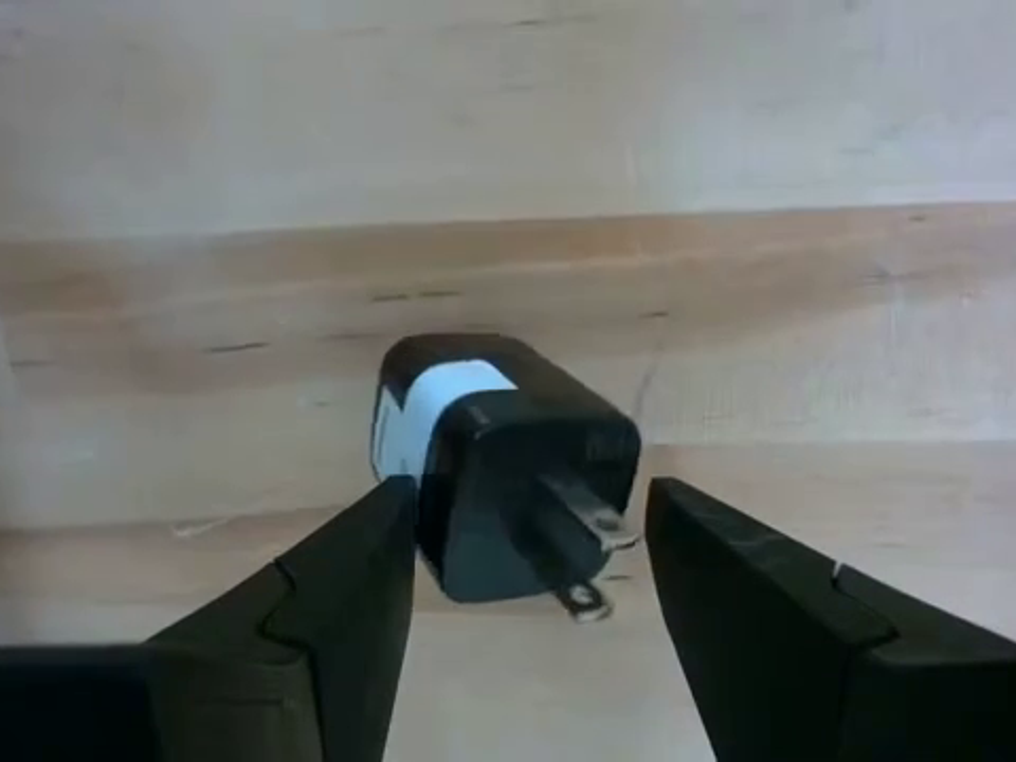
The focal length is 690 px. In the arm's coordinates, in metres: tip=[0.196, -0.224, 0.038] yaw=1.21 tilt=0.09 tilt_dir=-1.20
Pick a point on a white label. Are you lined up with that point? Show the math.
White label: pixel (454, 379)
Spot straight below the gripper: (535, 504)
Gap right in the image ≈ -0.014 m
Gap up in the image ≈ 0.016 m
Image right, in the arm's axes = (cos(yaw), sin(yaw)) = (cos(1.21), sin(1.21)) = (0.353, 0.936)
Image up, in the arm's axes = (-sin(yaw), cos(yaw)) = (-0.936, 0.353)
Move = gap right * image right + gap up * image up = -0.014 * (0.353, 0.936) + 0.016 * (-0.936, 0.353) = (-0.020, -0.007) m
New position = tip + move = (0.196, -0.224) + (-0.020, -0.007) = (0.176, -0.231) m
Length of the move = sqrt((-0.020)^2 + (-0.007)^2) = 0.021 m
Lined up (within 0.02 m)? 0.021 >= 0.02, so no
